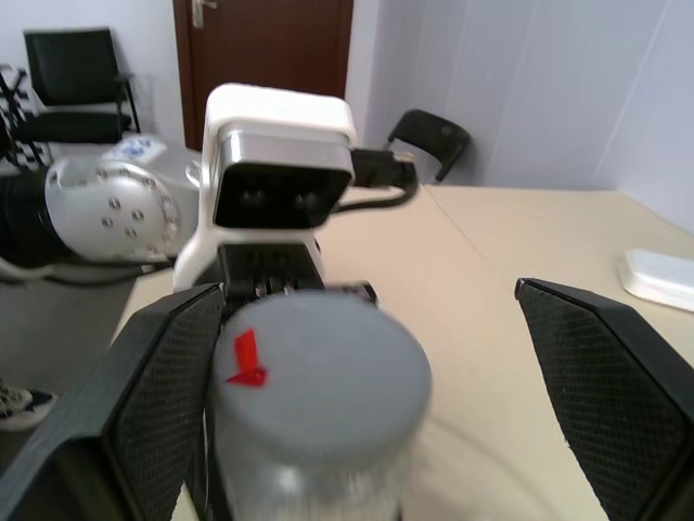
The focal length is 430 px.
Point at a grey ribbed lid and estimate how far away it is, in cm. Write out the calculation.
Location: (345, 390)
Edges: (214, 374), (429, 374)
Size in the image = 429 − 214 = 215 px
Physical size ≈ 4.6 cm
Depth = focal length × physical size ÷ size in the image = 430 × 4.6 ÷ 215 = 9.2 cm
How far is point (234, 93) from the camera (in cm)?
13.0
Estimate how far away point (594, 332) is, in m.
0.073
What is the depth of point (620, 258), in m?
0.568
